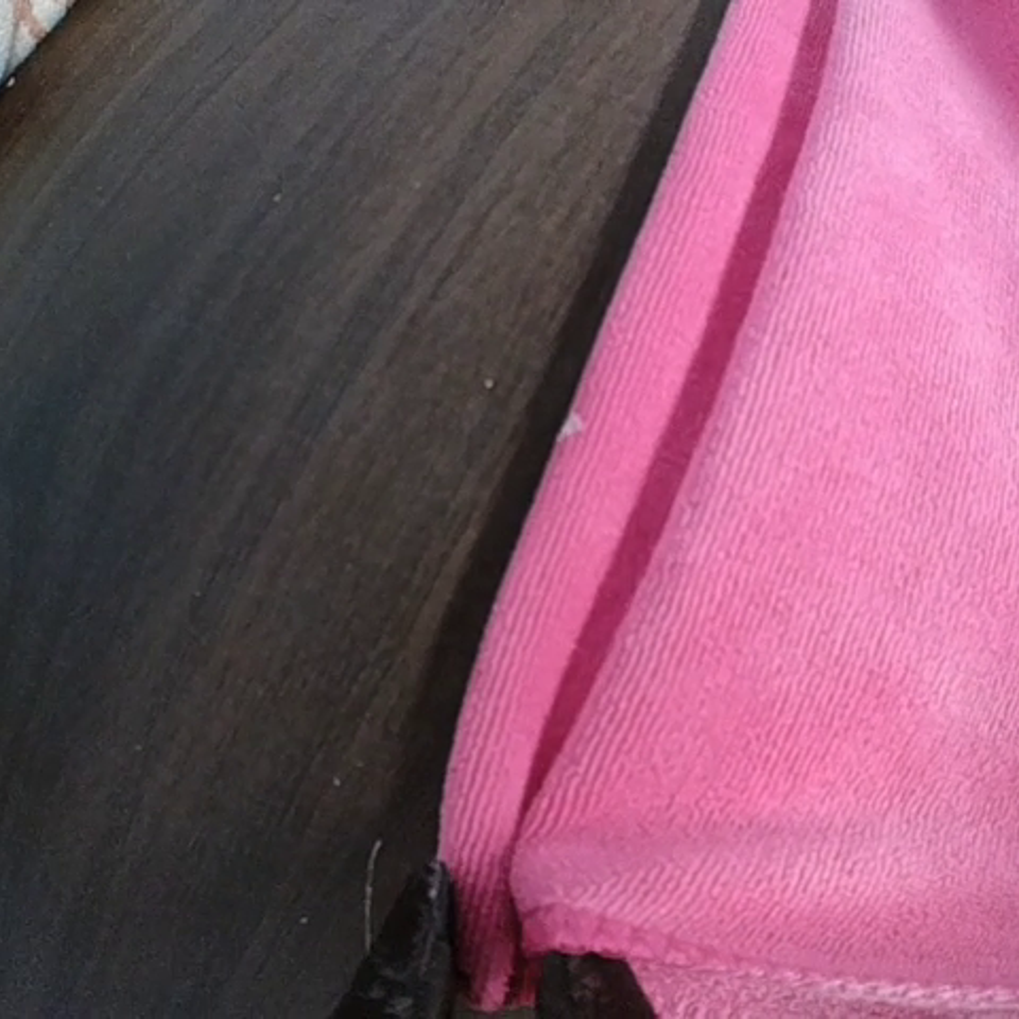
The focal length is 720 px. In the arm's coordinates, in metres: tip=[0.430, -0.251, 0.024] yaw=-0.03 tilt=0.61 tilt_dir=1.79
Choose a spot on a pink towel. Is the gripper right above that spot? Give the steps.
Pink towel: at (799, 754)
Spot straight below the gripper: (493, 901)
Offset right in the picture ≈ 0.043 m
Offset up in the picture ≈ 0.021 m
Picture right, in the arm's axes = (cos(yaw), sin(yaw)) = (cos(-0.03), sin(-0.03)) = (1.000, -0.030)
Picture up, in the arm's axes = (-sin(yaw), cos(yaw)) = (0.030, 1.000)
Move = offset right × picture right + offset up × picture up = 0.043 × (1.000, -0.030) + 0.021 × (0.030, 1.000) = (0.044, 0.020) m
New position = tip + move = (0.430, -0.251) + (0.044, 0.020) = (0.474, -0.231) m
Length of the move = √(0.044² + 0.020²) = 0.048 m
Lined up (within 0.02 m)? 0.048 ≥ 0.02, so no
